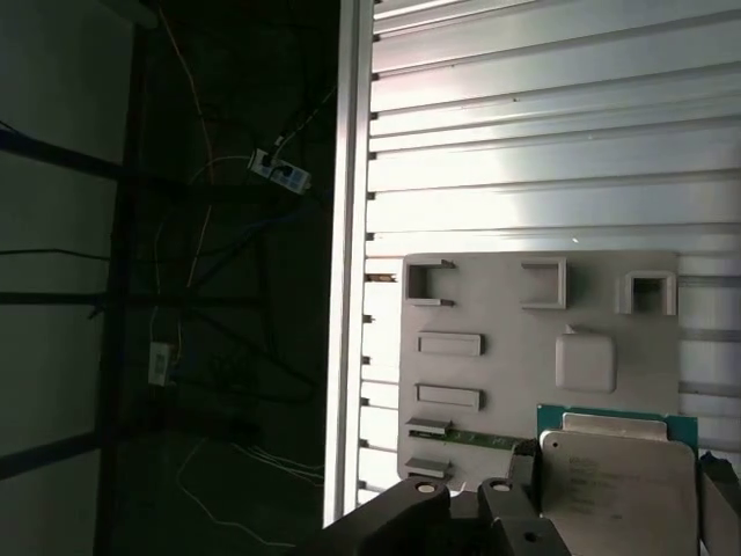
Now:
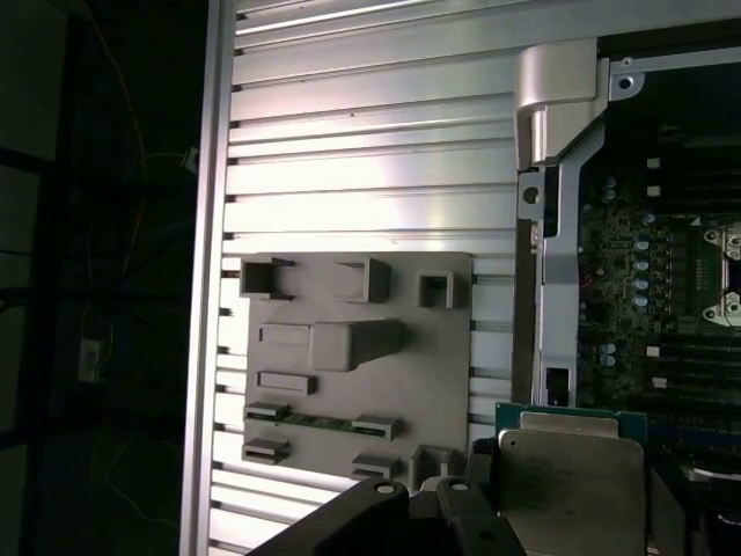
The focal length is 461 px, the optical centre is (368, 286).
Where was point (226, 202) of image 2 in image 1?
[367, 199]
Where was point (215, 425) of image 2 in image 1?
[360, 442]
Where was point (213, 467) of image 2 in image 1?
[358, 487]
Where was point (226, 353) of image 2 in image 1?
[368, 364]
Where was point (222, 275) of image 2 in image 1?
[366, 278]
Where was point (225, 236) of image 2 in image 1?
[367, 237]
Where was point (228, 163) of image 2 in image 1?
[369, 158]
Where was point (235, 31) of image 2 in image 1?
[373, 16]
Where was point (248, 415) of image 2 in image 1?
[409, 433]
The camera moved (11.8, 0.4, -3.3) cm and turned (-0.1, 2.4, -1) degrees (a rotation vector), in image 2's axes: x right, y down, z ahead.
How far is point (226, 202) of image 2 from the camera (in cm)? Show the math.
In image 1: (367, 199)
Lens distortion: small
Without the rotation = (367, 199) rotated by (0.1, -2.4, 1) degrees = (349, 198)
Shift in x = 349 - 226 = 123 px
Pixels from centre = 349 - 368 = -19 px
Depth = (focal length * move right - pixels from centre * move ahead) / shift = (461 * 11.8 - (-19) * (-3.3)) / 123 = (5439.8 - 62.7) / 123 = 5377.1 / 123 = 43.7 cm
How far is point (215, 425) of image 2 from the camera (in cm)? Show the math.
In image 1: (360, 442)
Lens distortion: small
Without the rotation = (360, 442) rotated by (0.1, -2.4, 1) degrees = (338, 441)
Shift in x = 338 - 215 = 123 px
Pixels from centre = 338 - 368 = -30 px
Depth = (focal length * move right - pixels from centre * move ahead) / shift = (461 * 11.8 - (-30) * (-3.3)) / 123 = (5439.8 - 99) / 123 = 5340.8 / 123 = 43.4 cm
